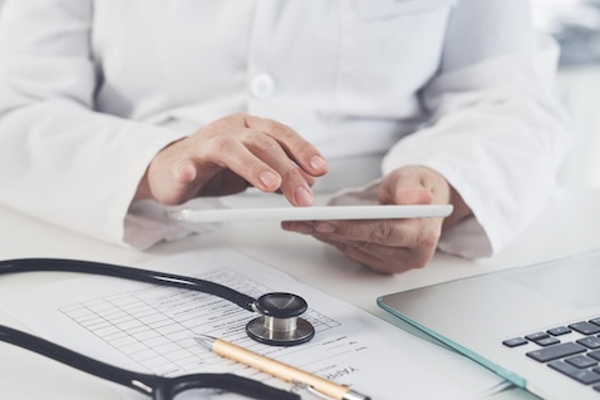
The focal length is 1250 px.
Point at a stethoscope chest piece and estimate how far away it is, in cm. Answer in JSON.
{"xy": [280, 320], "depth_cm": 92.3}
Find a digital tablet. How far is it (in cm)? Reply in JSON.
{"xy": [313, 212], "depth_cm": 94.7}
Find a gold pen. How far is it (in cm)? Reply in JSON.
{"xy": [284, 371], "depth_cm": 85.7}
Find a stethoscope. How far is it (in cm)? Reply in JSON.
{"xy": [163, 390], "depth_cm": 82.6}
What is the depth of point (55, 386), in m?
0.86
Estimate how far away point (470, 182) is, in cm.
116.7
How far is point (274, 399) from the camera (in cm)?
83.1
